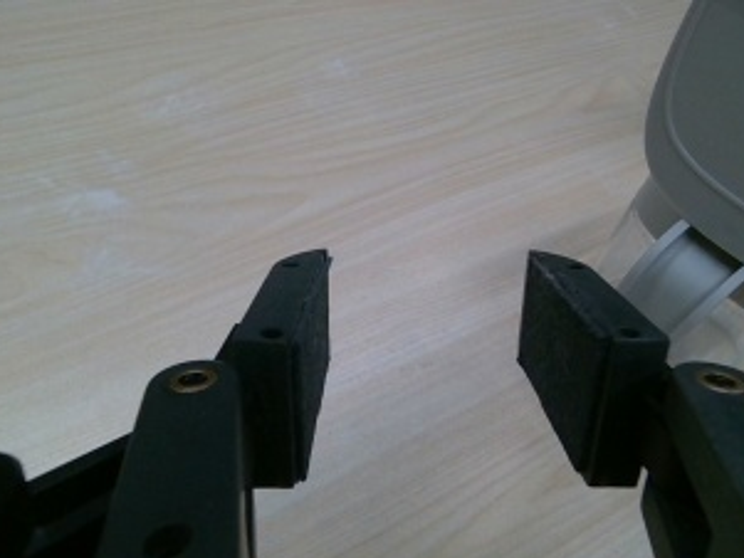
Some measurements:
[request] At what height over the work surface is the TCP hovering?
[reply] The tips are 104 mm up.
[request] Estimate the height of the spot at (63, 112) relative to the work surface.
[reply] It's 0 mm up.
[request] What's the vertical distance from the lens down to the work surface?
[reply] The camera is at 185 mm.
